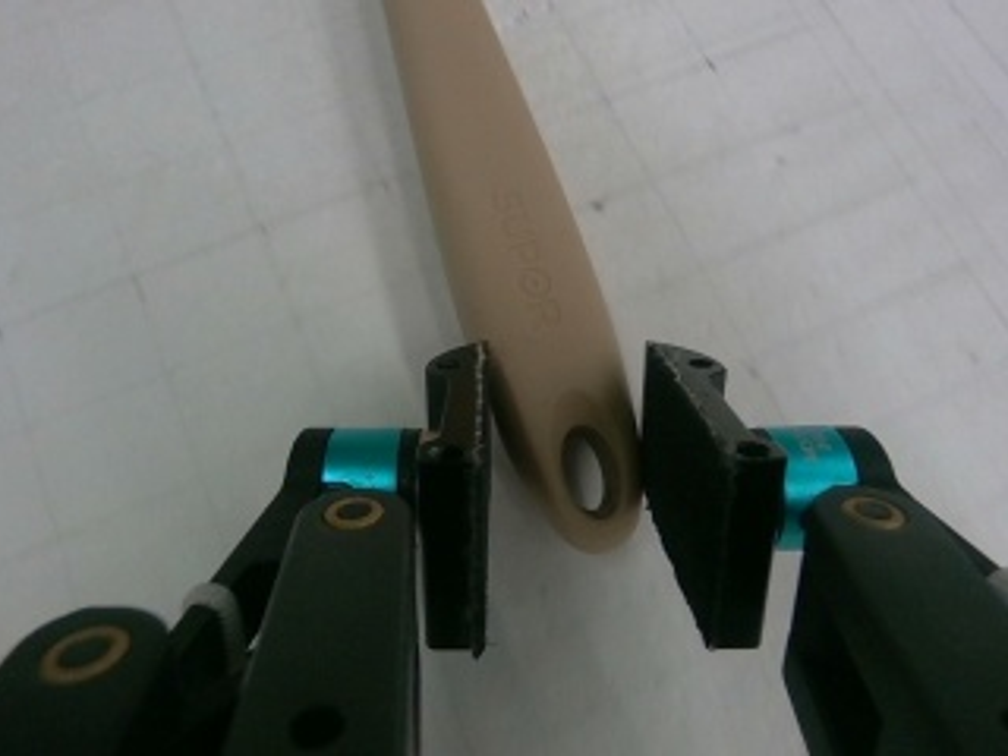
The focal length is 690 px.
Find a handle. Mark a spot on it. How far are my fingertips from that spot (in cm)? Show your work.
Where the fingertips would meet: at (550, 417), depth ≈ 11.2 cm
Handle: at (527, 297), depth ≈ 9.7 cm
Ahead = object depth - fingertip depth = 9.7 - 11.2 = -1.5 cm
Right of the fingertips ≈ -0.4 cm
Down from the fingertips ≈ -1.8 cm
Distance = sqrt(ahead^2 + right^2 + down^2) = sqrt((-1.5)^2 + (-0.4)^2 + (-1.8)^2) = 2.4 cm
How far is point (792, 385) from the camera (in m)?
0.12
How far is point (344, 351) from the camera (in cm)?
12.0
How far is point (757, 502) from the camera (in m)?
0.07
